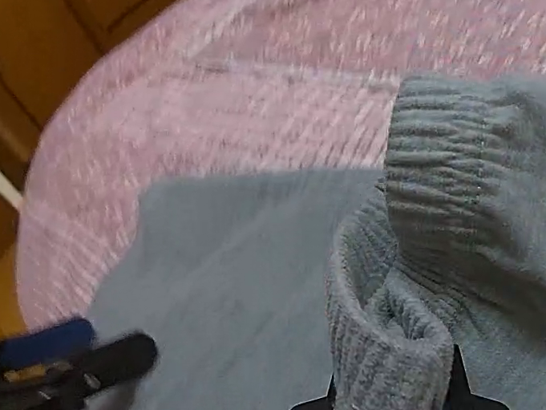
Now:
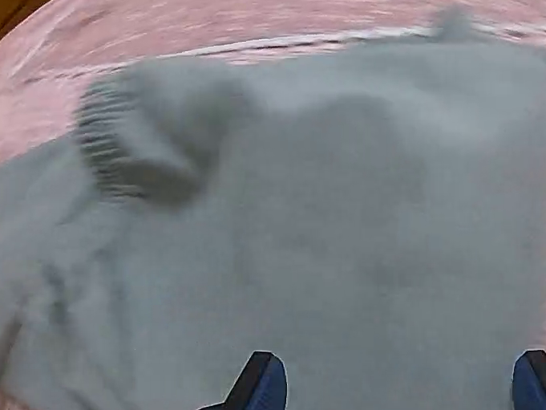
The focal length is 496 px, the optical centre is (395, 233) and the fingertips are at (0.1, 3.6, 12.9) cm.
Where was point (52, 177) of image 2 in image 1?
[275, 227]
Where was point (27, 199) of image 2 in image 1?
[230, 247]
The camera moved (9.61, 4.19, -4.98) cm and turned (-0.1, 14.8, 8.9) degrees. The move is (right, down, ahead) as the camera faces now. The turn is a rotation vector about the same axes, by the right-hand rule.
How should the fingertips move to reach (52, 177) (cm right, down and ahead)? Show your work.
In image 1: (275, 227)
Lens distortion: too large to triangulate
Depth ~ 23.5 cm
Right of the camera ~ -19.8 cm
Down from the camera ~ -3.2 cm
Offset = (right, down, depth) - fingertips = (-19.8, -3.2, 23.5) - (0.1, 3.6, 12.9) = (-19.9, -6.8, 10.6) cm
Between the fingers? no
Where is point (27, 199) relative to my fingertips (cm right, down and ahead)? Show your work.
In image 1: (230, 247)
Lens distortion: too large to triangulate
Depth ~ 23.4 cm
Right of the camera ~ -21.8 cm
Down from the camera ~ -2.0 cm
Offset = (right, down, depth) - fingertips = (-21.8, -2.0, 23.4) - (0.1, 3.6, 12.9) = (-21.9, -5.6, 10.5) cm
Between the fingers? no
